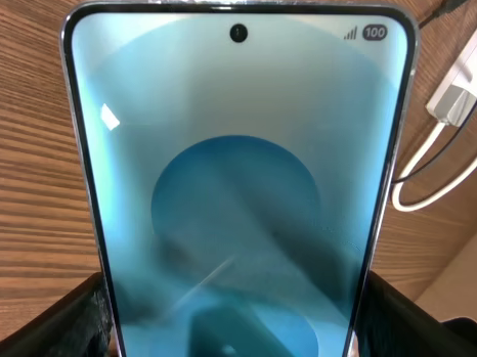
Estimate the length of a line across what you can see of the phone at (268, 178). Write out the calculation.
Physical span ≈ 7.1 cm
Endpoints: (85, 178), (389, 178)
Span in pixels = 389 - 85 = 304 px
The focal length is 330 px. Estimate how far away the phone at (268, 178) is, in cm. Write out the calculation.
Distance = focal length × physical span / span in pixels = 330 × 7.1 / 304 = 7.7 cm
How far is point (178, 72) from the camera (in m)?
0.07
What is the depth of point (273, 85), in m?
0.07
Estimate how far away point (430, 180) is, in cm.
42.2
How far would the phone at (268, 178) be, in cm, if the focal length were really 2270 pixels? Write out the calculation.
Distance = focal length × physical span / span in pixels = 2270 × 7.1 / 304 = 53.0 cm
